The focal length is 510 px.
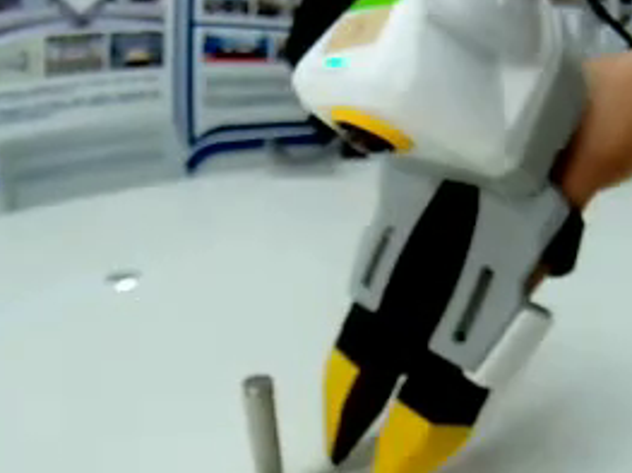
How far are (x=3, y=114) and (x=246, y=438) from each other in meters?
2.04

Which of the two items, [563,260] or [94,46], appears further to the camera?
[94,46]

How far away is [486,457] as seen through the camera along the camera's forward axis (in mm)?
207

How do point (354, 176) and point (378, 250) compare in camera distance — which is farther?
point (354, 176)

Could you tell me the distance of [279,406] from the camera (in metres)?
0.26

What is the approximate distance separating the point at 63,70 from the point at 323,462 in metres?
2.12

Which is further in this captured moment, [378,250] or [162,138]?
[162,138]

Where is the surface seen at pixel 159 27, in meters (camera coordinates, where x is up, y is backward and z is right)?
(0.947, -2.095, -0.716)

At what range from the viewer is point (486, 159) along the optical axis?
13.4 centimetres

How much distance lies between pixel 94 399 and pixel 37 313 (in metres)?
0.17

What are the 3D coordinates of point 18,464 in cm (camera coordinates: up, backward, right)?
(-10.6, -20.3, -15.2)

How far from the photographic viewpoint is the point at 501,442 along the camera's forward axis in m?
0.22

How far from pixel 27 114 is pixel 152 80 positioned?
22.85 inches

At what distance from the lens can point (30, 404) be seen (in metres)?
0.26

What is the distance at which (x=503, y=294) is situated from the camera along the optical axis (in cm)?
15.1

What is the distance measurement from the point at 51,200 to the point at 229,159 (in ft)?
5.07

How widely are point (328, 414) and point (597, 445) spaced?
5.27 inches

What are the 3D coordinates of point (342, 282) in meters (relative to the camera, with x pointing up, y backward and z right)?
(-0.040, -0.444, 0.023)

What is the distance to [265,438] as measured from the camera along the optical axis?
177 millimetres

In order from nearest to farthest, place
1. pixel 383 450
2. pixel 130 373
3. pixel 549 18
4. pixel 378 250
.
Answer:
pixel 549 18, pixel 383 450, pixel 378 250, pixel 130 373

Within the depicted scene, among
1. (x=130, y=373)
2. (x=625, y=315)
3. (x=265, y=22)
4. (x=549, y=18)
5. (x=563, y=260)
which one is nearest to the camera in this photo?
(x=549, y=18)

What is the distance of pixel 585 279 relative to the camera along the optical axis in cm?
43.5

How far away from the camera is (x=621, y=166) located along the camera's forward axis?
158mm
